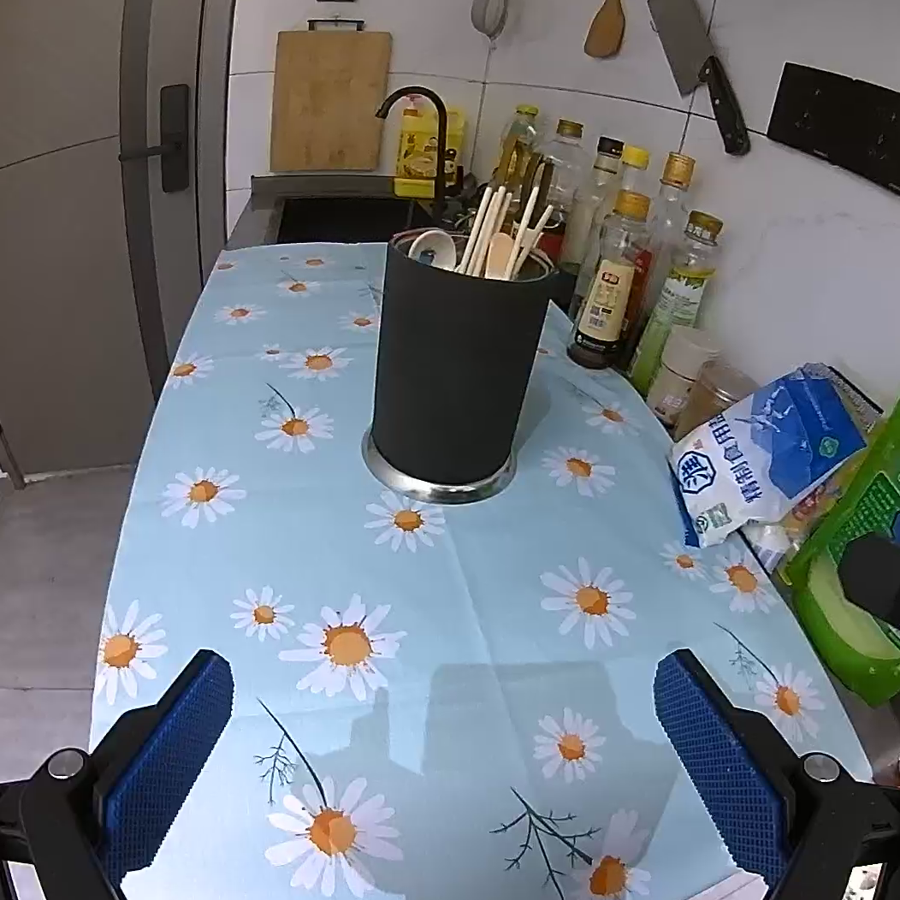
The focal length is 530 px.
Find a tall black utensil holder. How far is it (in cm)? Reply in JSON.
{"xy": [456, 340], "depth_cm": 29.5}
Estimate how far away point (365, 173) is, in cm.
106.6
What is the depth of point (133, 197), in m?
0.958
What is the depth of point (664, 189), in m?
0.449
